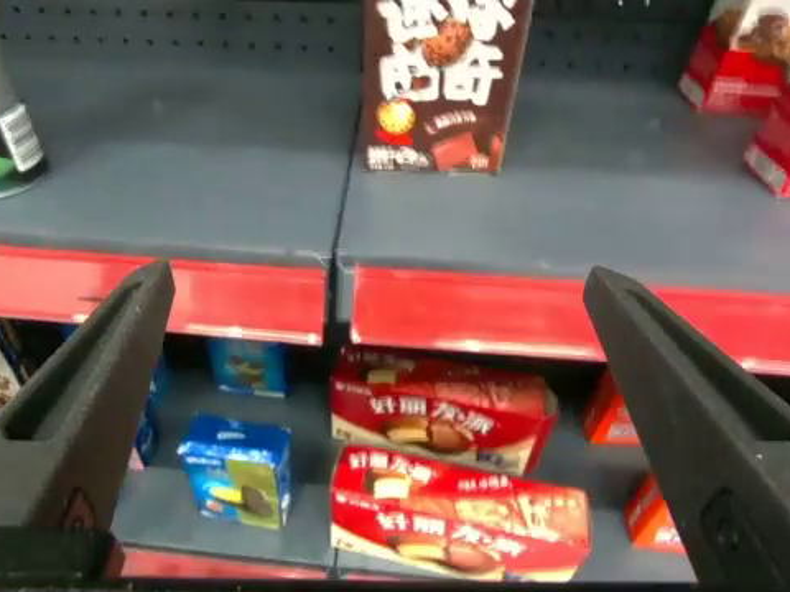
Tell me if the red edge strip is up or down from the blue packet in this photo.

Up

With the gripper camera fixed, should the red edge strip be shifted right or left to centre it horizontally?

Right

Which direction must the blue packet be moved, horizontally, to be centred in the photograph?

Right

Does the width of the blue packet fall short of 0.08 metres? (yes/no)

No

